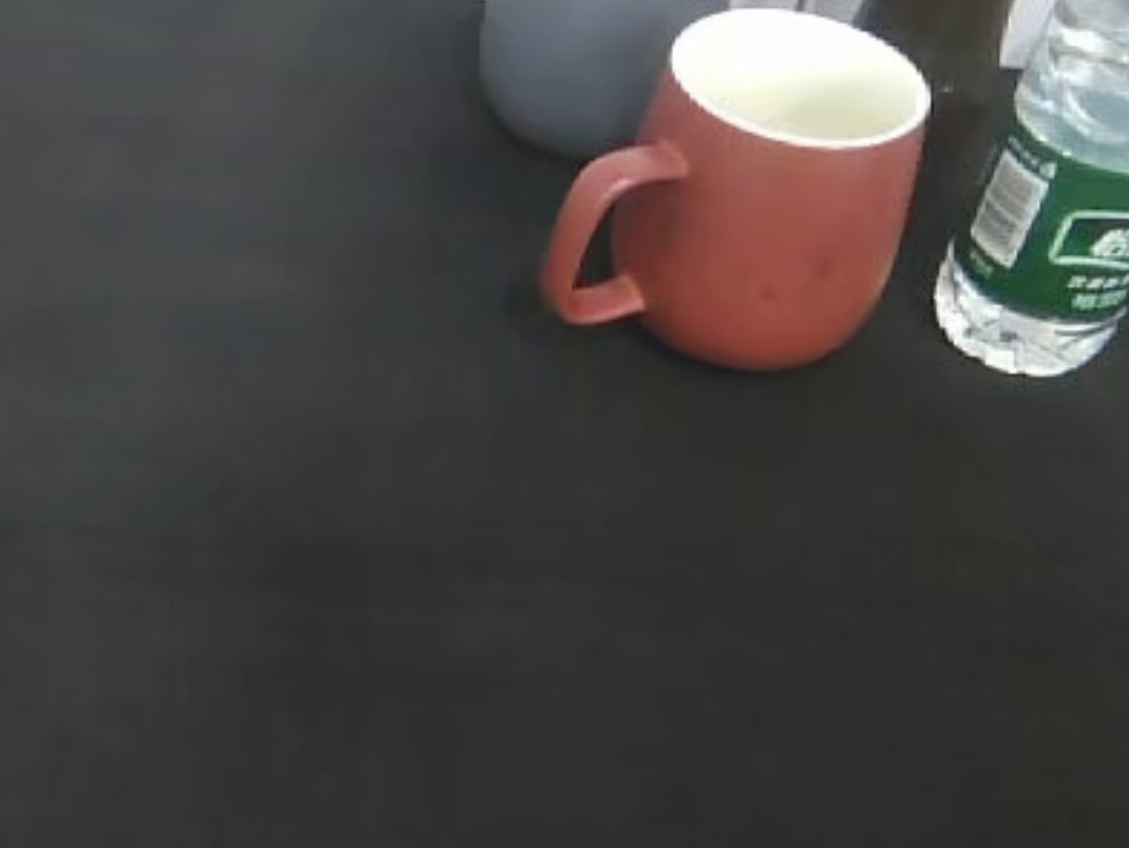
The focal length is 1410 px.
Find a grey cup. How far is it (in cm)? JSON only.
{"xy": [575, 47], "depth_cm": 49.8}
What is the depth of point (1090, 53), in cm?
40.3
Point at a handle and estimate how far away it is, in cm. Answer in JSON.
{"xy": [639, 165], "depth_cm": 41.4}
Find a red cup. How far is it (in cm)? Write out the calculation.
Location: (765, 179)
Opposite edges: (623, 149), (902, 228)
Size in pixels = sqrt((902 - 623)^2 + (228 - 149)^2) = 290 px
Physical size ≈ 9.1 cm
Distance from the camera = focal length * physical size / size in pixels = 1410 * 9.1 / 290 = 44.2 cm
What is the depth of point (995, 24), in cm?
52.2
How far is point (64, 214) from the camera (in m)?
0.476
